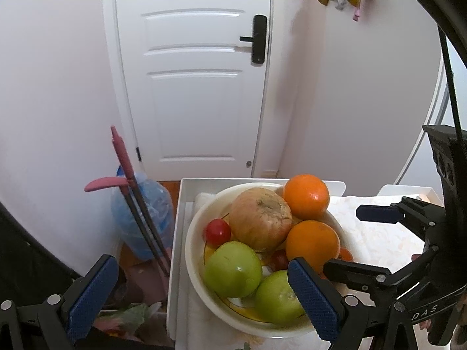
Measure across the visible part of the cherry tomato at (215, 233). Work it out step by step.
True size ~ 3.1 cm
Edge pixels: (204, 239), (229, 226)
Apparent size = sqrt((229 - 204)**2 + (239 - 226)**2) = 28 px
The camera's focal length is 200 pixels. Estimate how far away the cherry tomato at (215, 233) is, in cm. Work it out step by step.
Distance = focal length * true size / apparent size = 200 * 3.1 / 28 = 22.1 cm
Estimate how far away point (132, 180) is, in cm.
39.9
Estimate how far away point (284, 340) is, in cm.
16.1
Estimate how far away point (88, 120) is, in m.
0.70
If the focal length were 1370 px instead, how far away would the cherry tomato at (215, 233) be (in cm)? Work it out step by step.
Distance = focal length * true size / apparent size = 1370 * 3.1 / 28 = 151.7 cm
